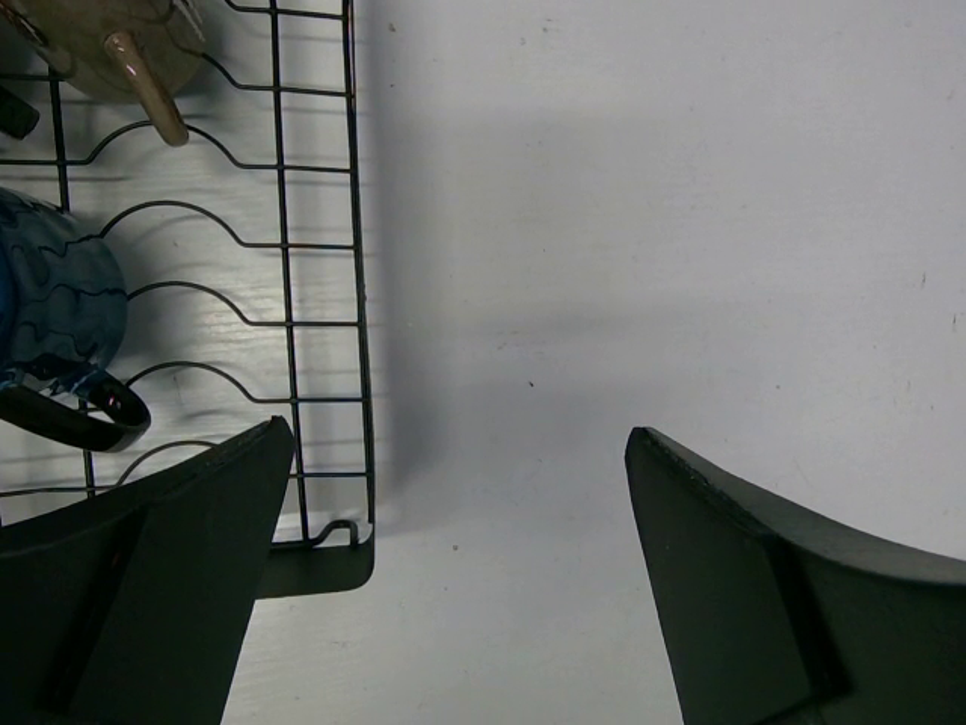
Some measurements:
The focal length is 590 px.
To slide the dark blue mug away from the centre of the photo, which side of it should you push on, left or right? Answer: right
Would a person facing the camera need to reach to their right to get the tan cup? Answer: yes
